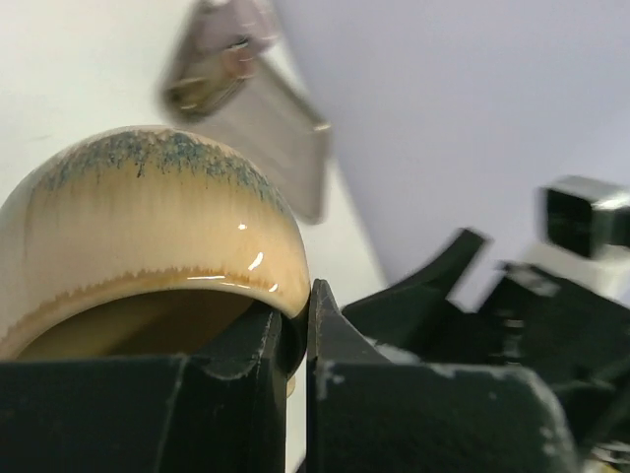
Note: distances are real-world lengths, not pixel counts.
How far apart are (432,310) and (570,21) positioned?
1.968ft

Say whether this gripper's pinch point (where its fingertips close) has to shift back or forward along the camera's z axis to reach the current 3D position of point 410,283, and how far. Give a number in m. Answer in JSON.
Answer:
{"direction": "forward", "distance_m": 0.110}

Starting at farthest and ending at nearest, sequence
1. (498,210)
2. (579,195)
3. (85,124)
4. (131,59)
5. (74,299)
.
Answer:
1. (498,210)
2. (131,59)
3. (85,124)
4. (579,195)
5. (74,299)

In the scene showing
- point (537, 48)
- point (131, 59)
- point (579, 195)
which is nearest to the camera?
point (579, 195)

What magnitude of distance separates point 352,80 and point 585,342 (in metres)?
0.706

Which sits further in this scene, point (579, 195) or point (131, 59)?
point (131, 59)

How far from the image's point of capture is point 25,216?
0.094 m

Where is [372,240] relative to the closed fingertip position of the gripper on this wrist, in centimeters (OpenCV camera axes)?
(14.4, -1.7, 75.3)

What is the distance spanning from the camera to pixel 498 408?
0.031 metres

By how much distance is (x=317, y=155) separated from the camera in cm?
77.4

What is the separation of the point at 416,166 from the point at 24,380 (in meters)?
0.810

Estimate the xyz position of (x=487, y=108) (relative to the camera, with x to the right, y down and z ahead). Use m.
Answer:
(0.315, -0.237, 0.691)

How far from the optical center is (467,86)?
2.275 ft

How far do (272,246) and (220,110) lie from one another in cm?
52.9

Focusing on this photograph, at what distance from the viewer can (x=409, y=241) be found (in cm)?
86.2

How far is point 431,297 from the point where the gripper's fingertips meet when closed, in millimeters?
143

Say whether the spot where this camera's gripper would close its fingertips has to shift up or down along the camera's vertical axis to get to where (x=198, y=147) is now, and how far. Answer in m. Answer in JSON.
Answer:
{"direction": "up", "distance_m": 0.044}

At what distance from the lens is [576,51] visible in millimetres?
605

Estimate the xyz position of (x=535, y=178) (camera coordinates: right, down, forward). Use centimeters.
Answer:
(40.5, -11.3, 70.0)

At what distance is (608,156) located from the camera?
2.090 feet

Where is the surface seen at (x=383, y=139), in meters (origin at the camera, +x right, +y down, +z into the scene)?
(0.146, -0.209, 0.800)

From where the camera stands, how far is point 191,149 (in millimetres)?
109

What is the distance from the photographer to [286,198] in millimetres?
658

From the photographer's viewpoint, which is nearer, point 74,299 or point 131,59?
point 74,299

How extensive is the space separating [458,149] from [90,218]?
75.0 centimetres

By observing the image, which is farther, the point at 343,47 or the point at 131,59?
the point at 343,47

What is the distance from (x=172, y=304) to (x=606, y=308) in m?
0.204
